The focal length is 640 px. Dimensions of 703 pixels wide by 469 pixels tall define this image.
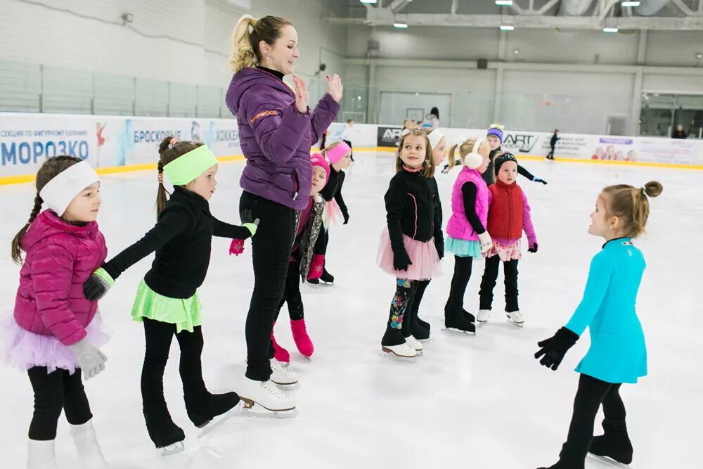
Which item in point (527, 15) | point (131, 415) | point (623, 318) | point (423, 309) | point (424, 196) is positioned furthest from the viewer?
point (527, 15)

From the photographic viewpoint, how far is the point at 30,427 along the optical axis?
1.88 meters

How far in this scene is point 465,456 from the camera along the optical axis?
2291 mm

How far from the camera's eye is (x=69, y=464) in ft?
6.81

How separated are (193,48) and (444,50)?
1278 centimetres

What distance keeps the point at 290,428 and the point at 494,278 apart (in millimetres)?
1868

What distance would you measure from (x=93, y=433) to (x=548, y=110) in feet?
72.8

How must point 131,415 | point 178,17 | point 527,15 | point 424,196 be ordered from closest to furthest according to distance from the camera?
1. point 131,415
2. point 424,196
3. point 178,17
4. point 527,15

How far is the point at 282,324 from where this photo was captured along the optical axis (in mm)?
3678

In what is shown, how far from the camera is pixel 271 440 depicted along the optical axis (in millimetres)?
2318

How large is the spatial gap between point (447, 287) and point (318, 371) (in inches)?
77.4

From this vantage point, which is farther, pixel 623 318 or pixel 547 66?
pixel 547 66

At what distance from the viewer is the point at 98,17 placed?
42.9 ft

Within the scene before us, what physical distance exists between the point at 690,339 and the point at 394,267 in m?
1.99

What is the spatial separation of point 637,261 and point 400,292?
1385mm

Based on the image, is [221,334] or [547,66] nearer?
[221,334]

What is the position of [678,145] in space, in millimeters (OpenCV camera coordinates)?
(9753, -2661, 19047)

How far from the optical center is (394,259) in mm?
3014

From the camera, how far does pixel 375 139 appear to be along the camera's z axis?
73.0 feet

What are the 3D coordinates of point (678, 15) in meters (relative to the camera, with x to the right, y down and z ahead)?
(11.54, -7.72, 22.58)

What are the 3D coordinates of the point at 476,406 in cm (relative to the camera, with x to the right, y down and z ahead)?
(53, 73, 272)

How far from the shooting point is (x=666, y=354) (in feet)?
11.5

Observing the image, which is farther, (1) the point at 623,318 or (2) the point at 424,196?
(2) the point at 424,196
